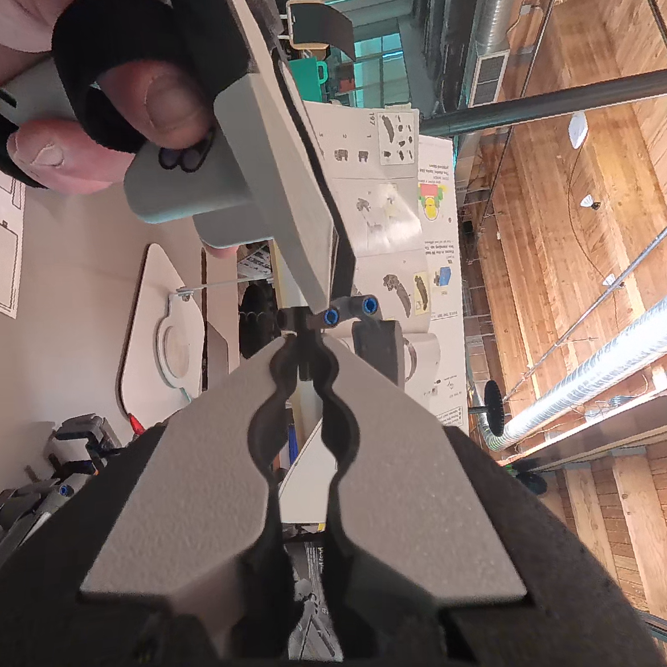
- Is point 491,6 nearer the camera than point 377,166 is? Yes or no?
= No
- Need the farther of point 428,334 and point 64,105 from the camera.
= point 428,334
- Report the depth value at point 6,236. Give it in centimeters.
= 31.2
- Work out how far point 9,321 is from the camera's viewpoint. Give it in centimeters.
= 30.0
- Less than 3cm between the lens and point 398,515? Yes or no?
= No
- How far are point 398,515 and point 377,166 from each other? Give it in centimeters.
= 52.2
